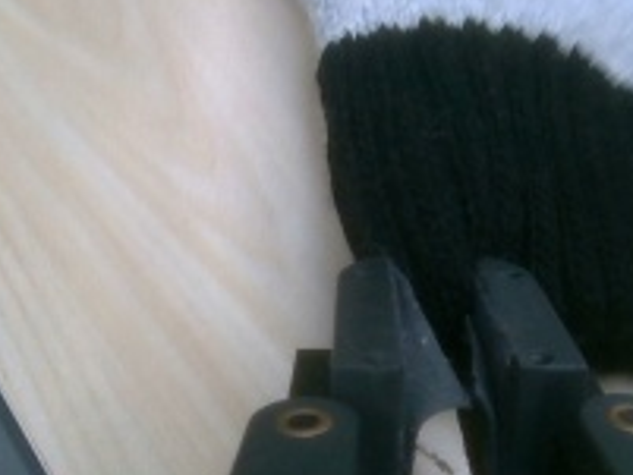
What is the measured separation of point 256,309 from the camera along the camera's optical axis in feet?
0.49

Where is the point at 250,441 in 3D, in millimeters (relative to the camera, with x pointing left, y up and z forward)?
(6, -20, 68)

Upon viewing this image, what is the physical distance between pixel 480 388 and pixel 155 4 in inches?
5.58

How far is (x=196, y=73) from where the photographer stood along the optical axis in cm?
17.6

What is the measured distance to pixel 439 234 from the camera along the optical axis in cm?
11.9

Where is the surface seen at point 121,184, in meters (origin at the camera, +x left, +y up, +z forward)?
(0.045, 0.012, 0.163)

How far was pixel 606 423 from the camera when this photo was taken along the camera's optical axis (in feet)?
0.22

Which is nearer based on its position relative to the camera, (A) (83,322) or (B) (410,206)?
(B) (410,206)

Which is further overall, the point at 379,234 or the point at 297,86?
the point at 297,86

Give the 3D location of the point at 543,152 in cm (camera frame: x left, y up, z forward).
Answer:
(-4.4, 1.6, 13.0)

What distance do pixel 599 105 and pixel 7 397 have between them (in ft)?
0.45

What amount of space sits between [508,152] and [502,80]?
20mm

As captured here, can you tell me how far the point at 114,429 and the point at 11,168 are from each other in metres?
0.07

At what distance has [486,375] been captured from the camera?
86 millimetres

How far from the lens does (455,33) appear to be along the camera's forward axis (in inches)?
5.89

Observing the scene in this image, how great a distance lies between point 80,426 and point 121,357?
1.6cm

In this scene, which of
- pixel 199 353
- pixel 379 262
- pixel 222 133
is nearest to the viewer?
pixel 379 262

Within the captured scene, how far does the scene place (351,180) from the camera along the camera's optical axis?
13.3 centimetres

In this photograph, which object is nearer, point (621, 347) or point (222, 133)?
point (621, 347)

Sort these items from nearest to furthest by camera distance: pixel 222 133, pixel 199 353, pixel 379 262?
pixel 379 262 < pixel 199 353 < pixel 222 133

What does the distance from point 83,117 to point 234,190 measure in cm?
4.2

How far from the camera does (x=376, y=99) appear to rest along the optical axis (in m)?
0.14

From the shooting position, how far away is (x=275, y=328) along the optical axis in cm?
14.7
